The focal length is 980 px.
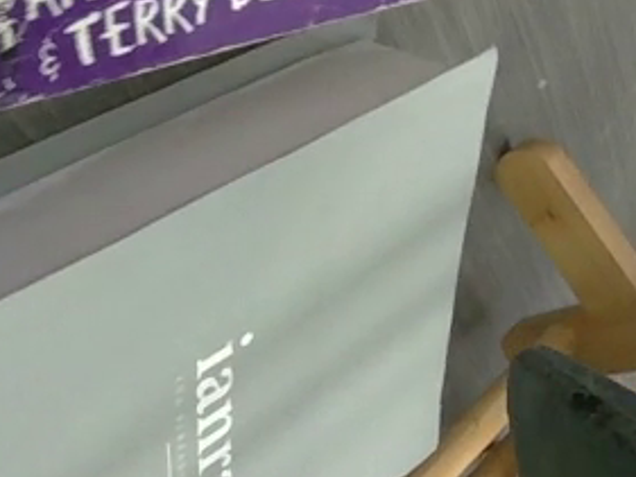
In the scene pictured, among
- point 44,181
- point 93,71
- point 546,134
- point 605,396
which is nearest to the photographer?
point 605,396

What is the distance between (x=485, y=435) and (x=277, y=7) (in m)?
0.22

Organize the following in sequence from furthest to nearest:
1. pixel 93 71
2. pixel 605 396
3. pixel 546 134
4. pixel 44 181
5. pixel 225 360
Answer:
pixel 546 134 > pixel 225 360 > pixel 44 181 > pixel 93 71 > pixel 605 396

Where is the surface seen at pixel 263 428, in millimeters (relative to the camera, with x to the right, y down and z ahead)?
(-15, 51, 265)

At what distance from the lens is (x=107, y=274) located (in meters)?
0.19

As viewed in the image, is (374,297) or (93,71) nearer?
(93,71)

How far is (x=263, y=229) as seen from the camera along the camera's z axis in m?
0.22

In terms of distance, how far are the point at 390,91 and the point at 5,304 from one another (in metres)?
0.11

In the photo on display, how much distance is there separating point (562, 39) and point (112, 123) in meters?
0.22

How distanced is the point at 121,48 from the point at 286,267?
0.07m

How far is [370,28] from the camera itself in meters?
0.29

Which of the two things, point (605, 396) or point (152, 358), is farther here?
point (152, 358)

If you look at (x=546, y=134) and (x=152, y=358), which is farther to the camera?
(x=546, y=134)

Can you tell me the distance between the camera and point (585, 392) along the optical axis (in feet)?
0.39

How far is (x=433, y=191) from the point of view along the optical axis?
0.27 meters

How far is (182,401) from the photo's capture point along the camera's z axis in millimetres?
230

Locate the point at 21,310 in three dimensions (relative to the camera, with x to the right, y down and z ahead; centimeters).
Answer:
(-5.5, 1.3, 17.5)

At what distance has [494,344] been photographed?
1.520ft

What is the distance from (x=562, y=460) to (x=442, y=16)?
8.53 inches

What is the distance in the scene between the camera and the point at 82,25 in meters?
0.18

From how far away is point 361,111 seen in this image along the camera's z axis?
9.08 inches

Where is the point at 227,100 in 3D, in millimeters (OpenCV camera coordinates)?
(-22, -33, 237)

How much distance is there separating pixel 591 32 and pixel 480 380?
166 millimetres
